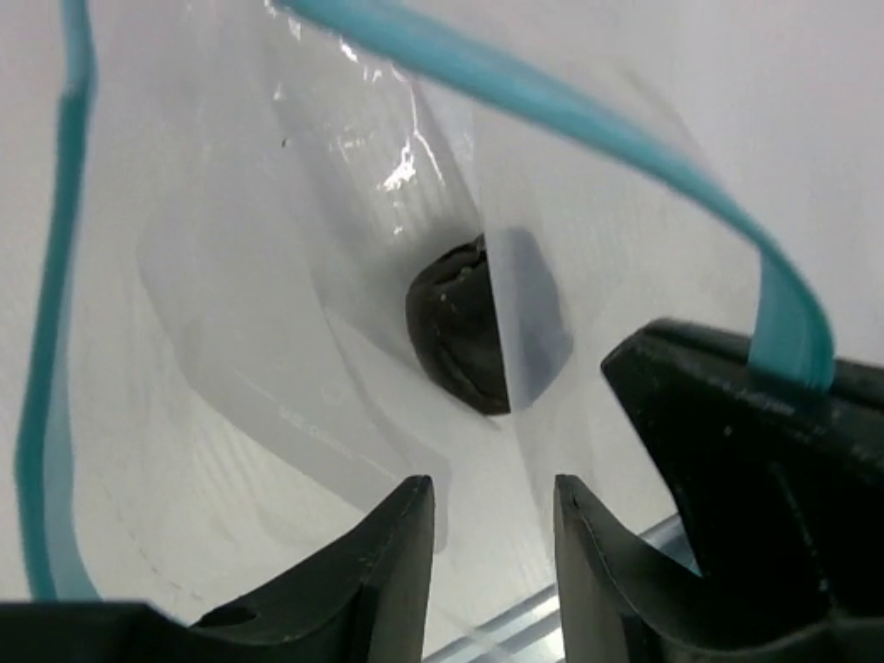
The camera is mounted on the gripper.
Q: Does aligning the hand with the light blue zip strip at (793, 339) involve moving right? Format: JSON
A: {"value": true}
